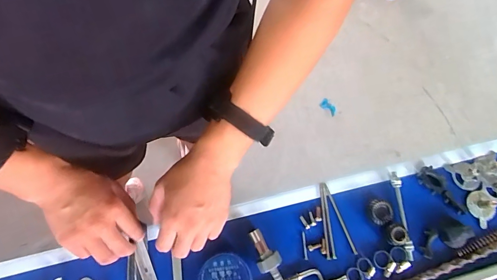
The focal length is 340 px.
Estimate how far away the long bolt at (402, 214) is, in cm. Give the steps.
Endpoints: (393, 171), (412, 261)
Real size: about 13.5 cm
Apparent size = sqrt((412 - 393)^2 + (261 - 171)^2) = 92 px
Depth = focal length * real size / apparent size = 340 * 13.5 / 92 = 49.9 cm
